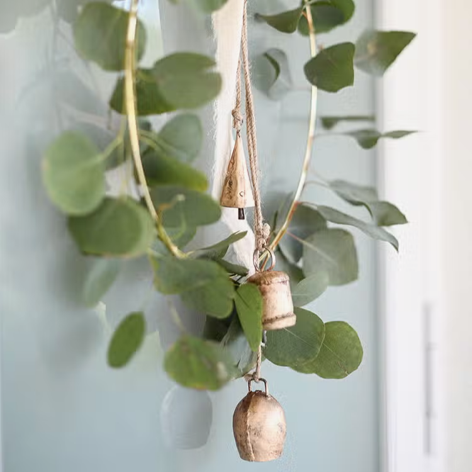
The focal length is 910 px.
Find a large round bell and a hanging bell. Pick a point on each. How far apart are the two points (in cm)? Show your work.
Large round bell: at (259, 427), depth ≈ 78.6 cm
Hanging bell: at (237, 182), depth ≈ 82.9 cm
Offset in the image plane ≈ 21.4 cm
Depth offset = 82.9 - 78.6 = 4.3 cm
Distance = √(offset in the image plane² + depth offset²) = √(21.4² + 4.3²) = 21.8 cm
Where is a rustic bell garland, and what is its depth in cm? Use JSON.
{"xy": [271, 285], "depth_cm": 77.1}
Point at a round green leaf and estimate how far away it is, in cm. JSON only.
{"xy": [114, 229], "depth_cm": 64.3}
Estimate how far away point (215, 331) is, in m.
0.838
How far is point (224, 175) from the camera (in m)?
0.860
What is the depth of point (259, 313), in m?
0.755
